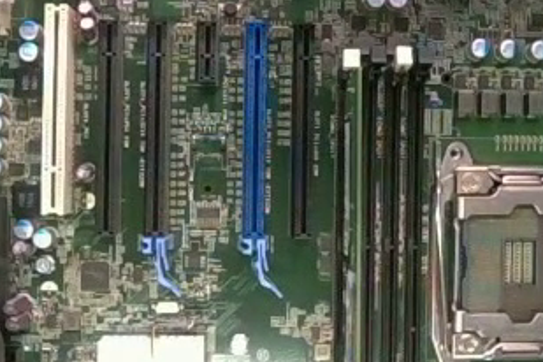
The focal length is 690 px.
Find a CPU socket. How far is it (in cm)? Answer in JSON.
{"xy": [521, 290], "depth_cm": 30.0}
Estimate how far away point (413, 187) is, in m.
0.30
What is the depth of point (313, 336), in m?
0.30
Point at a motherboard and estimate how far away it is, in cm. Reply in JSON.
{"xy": [306, 173], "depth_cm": 29.4}
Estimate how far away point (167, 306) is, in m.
0.29
